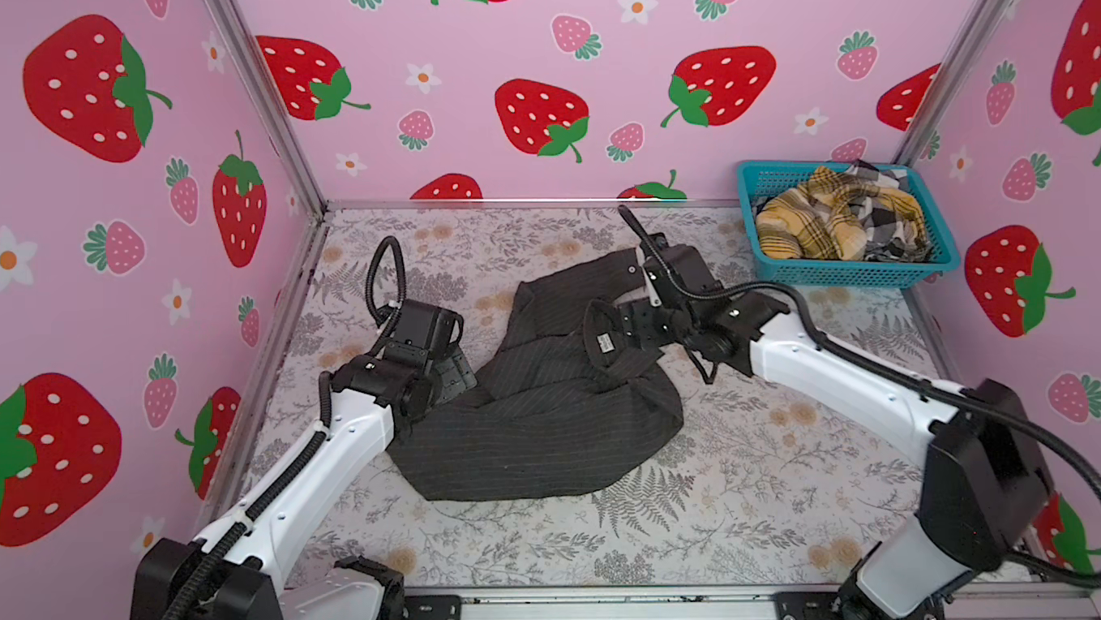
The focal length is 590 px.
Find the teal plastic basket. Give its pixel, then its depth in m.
(756, 178), 1.176 m
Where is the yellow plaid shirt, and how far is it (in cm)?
(784, 221), 105.2 cm
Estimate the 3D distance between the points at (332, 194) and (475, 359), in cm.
51.8
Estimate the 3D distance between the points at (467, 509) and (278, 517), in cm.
43.7
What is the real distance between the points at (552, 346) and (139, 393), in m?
0.567
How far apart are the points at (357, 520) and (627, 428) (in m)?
0.411
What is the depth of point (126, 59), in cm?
73.5
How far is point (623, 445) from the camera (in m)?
0.877
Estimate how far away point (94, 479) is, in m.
0.686
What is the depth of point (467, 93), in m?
1.079
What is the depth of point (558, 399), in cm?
91.2
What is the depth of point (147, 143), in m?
0.778
